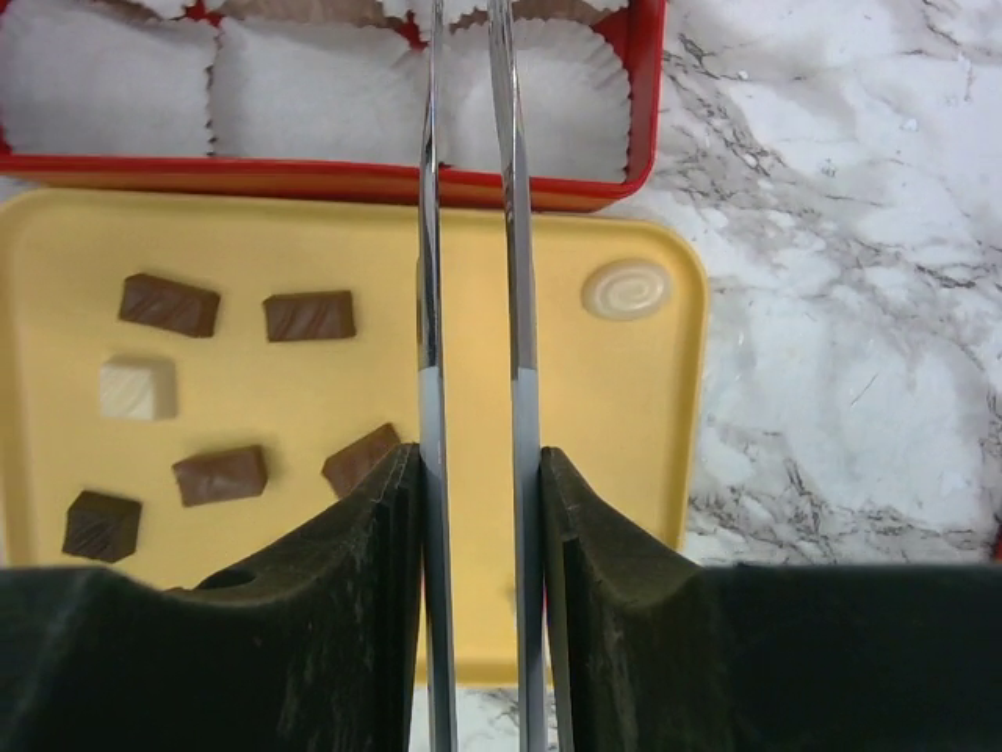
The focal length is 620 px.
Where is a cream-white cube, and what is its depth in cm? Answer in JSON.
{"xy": [136, 384], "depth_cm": 25.8}
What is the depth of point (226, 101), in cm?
24.3
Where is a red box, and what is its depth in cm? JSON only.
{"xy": [634, 30], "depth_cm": 23.7}
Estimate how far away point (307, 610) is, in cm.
6.1
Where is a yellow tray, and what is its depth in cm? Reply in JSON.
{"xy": [617, 383], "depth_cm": 28.2}
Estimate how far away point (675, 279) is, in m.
0.271
